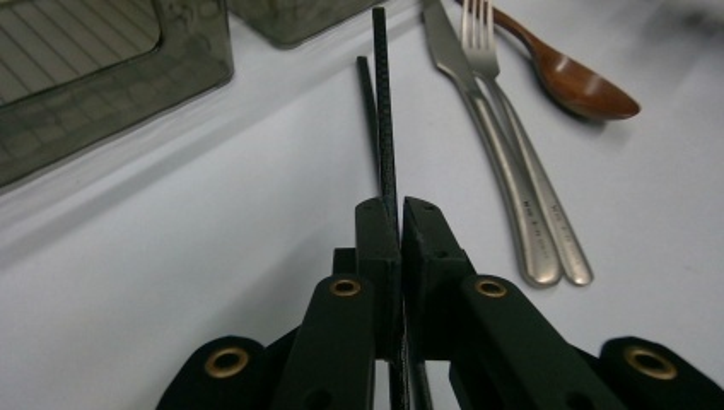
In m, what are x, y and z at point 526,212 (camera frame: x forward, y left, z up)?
(0.169, -0.075, -0.003)

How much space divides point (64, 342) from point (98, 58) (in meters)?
0.139

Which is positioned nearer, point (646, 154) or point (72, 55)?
point (72, 55)

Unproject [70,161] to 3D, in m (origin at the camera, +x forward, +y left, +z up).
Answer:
(0.153, 0.122, 0.018)

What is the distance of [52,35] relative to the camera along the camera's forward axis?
186mm

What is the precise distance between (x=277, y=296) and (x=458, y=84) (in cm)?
15.6

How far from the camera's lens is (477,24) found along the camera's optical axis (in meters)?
0.253

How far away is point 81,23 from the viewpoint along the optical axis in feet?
0.640

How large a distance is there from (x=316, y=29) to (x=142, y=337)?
0.182m

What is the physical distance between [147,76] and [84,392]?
11.9cm

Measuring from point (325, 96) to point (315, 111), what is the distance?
0.043 feet

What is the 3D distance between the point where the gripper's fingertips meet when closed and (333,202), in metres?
0.055

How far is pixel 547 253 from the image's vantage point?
0.159 meters

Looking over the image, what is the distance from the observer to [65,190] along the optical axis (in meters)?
0.146

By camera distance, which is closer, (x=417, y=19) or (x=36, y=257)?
(x=36, y=257)

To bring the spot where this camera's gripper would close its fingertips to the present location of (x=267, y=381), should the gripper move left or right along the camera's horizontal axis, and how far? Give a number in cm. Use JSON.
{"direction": "left", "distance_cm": 2.4}

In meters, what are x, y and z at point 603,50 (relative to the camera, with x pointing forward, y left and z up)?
(0.268, -0.176, 0.113)

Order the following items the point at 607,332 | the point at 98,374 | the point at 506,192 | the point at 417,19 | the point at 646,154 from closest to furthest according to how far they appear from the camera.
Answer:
the point at 98,374, the point at 607,332, the point at 506,192, the point at 646,154, the point at 417,19

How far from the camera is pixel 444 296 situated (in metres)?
0.078

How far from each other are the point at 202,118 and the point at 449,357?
155 millimetres

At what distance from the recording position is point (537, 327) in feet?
0.199

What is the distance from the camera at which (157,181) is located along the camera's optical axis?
0.509ft

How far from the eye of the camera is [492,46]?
0.788ft

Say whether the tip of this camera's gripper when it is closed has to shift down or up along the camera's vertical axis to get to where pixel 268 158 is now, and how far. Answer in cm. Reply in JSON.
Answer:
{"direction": "up", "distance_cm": 2.9}

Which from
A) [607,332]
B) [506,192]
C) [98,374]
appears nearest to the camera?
[98,374]

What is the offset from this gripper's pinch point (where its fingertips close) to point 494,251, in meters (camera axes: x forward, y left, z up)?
(0.048, -0.048, -0.013)

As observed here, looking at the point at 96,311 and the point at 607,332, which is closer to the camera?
the point at 96,311
